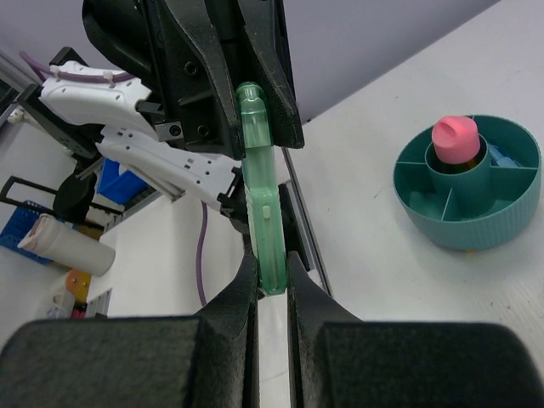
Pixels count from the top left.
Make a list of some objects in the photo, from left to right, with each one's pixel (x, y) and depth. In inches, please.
blue plastic bin: [22, 220], 86.8 in
white cylindrical container: [48, 238], 28.6 in
blue plastic bin: [117, 188], 41.4 in
pink bottle cap: [455, 139], 12.8 in
teal round organizer: [484, 206], 15.1 in

